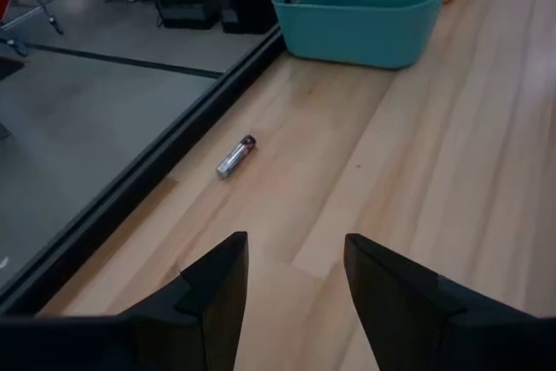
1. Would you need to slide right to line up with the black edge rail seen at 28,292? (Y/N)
N.
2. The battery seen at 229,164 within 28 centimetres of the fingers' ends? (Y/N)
Y.
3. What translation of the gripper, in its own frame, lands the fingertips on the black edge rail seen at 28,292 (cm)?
Measured from the fingertips in gripper coordinates, the black edge rail seen at 28,292 lies 15.8 centimetres left, 7.5 centimetres down and 7.4 centimetres forward.
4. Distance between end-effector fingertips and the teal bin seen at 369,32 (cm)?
Measured from the fingertips, the teal bin seen at 369,32 is 25.2 centimetres away.
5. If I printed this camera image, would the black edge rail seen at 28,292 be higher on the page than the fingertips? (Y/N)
N.
